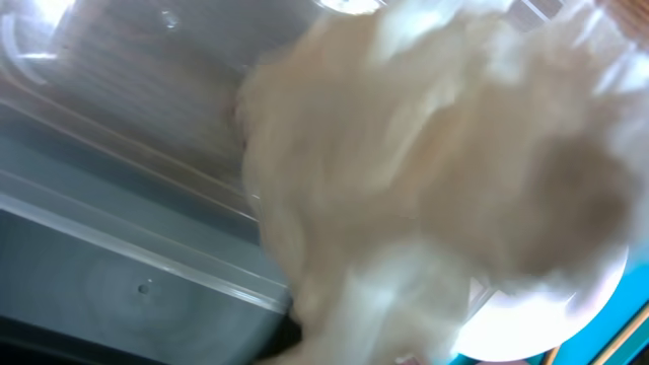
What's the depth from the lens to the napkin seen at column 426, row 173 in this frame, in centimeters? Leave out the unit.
11.0
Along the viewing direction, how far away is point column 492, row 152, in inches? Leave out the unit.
4.3
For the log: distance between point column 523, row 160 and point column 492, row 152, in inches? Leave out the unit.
0.4
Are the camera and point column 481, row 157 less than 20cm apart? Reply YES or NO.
YES
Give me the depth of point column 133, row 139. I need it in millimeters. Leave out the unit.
215
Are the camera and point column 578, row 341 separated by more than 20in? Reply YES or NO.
NO
